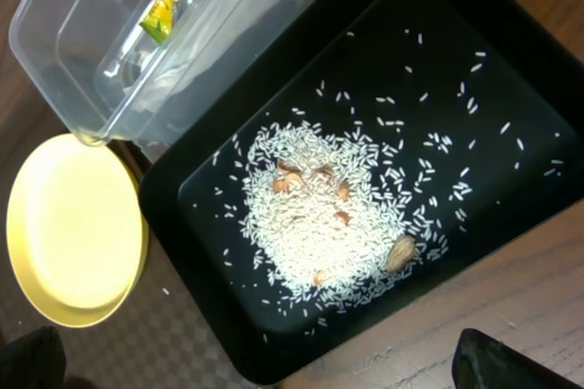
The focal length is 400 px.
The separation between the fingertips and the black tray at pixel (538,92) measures 24.7 centimetres.
